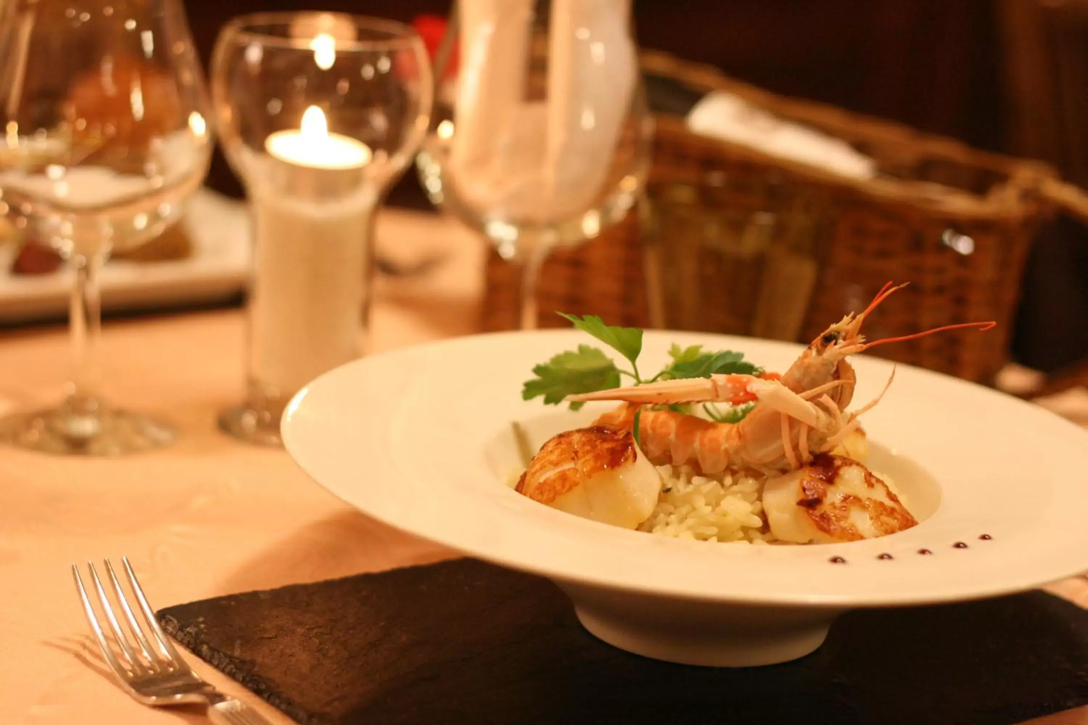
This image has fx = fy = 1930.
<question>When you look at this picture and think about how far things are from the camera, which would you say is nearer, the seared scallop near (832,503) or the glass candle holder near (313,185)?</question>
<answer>seared scallop</answer>
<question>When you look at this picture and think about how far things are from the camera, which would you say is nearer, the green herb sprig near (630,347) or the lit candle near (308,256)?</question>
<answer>green herb sprig</answer>
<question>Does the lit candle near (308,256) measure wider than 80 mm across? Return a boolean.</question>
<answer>false</answer>
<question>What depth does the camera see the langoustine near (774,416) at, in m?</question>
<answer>0.611</answer>
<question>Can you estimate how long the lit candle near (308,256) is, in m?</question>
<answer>0.130</answer>
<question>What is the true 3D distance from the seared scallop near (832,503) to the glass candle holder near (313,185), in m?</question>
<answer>0.300</answer>
